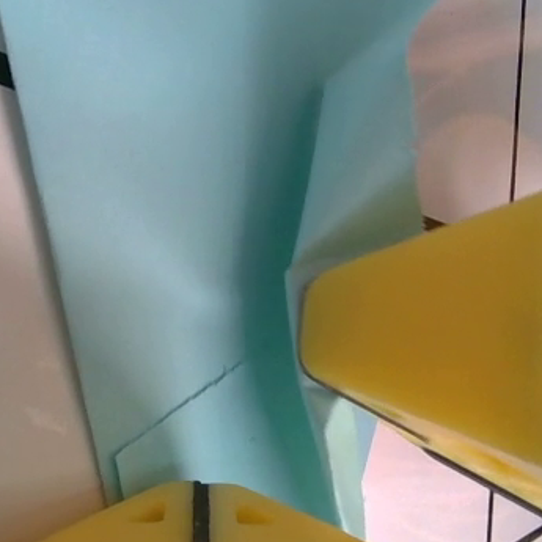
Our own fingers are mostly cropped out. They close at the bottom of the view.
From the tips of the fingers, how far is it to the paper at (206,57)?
Around 7.2 cm, I'd say.
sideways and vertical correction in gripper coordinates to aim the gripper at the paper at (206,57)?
Go 0.1 cm right and 6.1 cm up.
